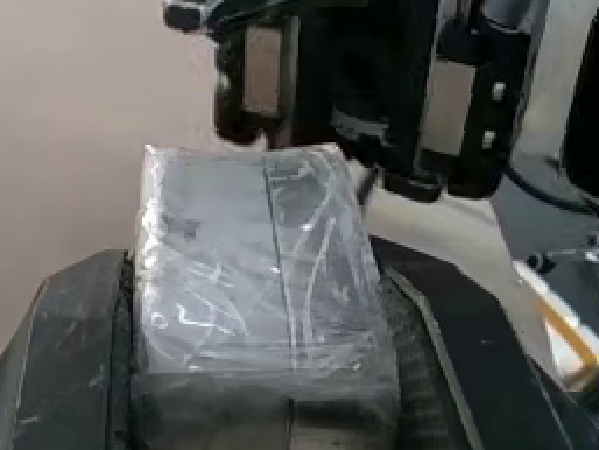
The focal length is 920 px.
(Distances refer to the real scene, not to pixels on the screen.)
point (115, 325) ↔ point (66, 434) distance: 0.015 m
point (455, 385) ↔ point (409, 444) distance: 0.008 m
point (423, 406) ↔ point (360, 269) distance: 0.017 m
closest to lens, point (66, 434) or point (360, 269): Point (66, 434)
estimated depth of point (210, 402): 0.075 m
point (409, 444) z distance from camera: 0.077 m
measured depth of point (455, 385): 0.073 m
